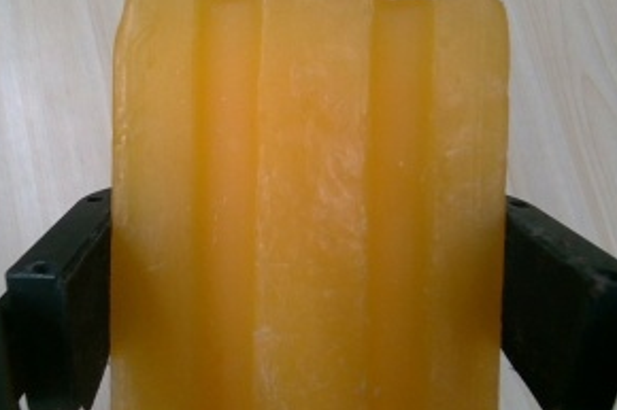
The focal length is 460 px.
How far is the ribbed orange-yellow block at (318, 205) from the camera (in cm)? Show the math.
Real size: about 6.5 cm
Edges: (113, 202), (503, 208)
Size in the image = sqrt((503 - 113)^2 + (208 - 202)^2) = 390 px
Distance from the camera = focal length * real size / size in the image = 460 * 6.5 / 390 = 7.7 cm
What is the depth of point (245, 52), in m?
0.077
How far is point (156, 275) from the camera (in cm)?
7.7
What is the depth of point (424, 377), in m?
0.076
